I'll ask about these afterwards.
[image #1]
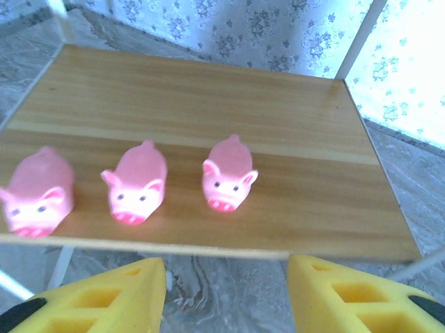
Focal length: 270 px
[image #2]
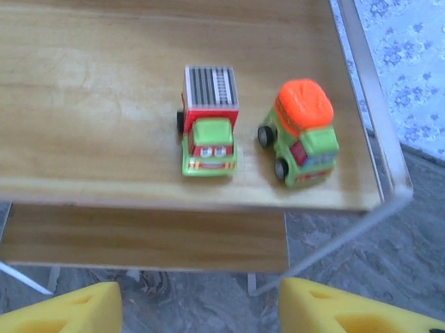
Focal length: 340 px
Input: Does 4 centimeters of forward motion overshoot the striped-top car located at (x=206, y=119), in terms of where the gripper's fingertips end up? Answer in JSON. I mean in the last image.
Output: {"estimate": false}
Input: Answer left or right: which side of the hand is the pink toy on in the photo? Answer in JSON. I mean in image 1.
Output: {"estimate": "left"}
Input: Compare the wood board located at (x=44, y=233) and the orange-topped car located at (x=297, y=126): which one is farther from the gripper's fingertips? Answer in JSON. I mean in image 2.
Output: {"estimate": "wood board"}
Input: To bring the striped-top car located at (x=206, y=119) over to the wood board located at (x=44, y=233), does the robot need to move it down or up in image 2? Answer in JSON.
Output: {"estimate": "down"}
